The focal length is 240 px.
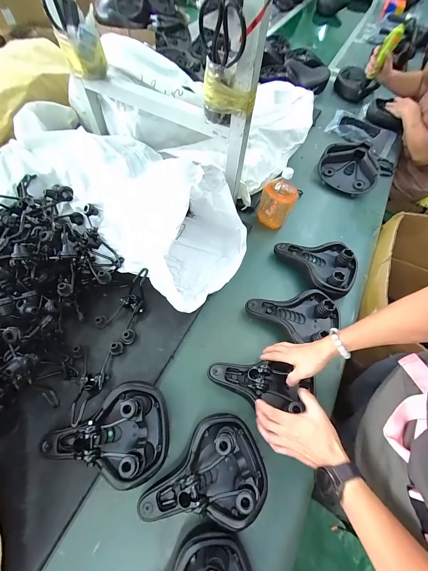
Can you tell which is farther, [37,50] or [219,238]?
[37,50]

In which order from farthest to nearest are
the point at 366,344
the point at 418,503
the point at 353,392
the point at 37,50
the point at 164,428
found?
the point at 37,50
the point at 353,392
the point at 164,428
the point at 366,344
the point at 418,503

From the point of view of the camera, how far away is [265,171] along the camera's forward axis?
0.864 meters

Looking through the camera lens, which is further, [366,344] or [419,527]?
[366,344]

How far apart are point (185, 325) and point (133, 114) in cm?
65.5

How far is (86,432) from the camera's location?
0.438 meters

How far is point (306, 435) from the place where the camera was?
0.413 metres

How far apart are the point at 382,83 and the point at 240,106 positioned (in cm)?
130.6

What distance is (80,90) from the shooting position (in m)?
0.735

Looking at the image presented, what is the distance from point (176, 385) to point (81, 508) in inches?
11.25

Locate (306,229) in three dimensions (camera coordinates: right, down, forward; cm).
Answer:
(34.2, -20.7, 89.0)

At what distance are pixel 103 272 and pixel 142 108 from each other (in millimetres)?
492

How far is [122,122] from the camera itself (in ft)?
2.465

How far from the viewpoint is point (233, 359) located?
705 mm

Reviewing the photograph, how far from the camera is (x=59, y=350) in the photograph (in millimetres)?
581

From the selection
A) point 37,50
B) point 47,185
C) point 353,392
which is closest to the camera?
point 353,392

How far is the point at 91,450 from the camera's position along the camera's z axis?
0.433 m

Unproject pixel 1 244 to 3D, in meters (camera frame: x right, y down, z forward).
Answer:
(-0.455, -0.088, 0.513)

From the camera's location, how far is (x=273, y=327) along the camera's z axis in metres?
0.670

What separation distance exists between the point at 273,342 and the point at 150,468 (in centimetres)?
45.0

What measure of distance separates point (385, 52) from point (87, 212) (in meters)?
1.536

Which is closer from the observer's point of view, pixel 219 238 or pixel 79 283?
pixel 79 283

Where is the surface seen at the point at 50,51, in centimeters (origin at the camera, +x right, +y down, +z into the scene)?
(-59.7, -85.5, 87.8)
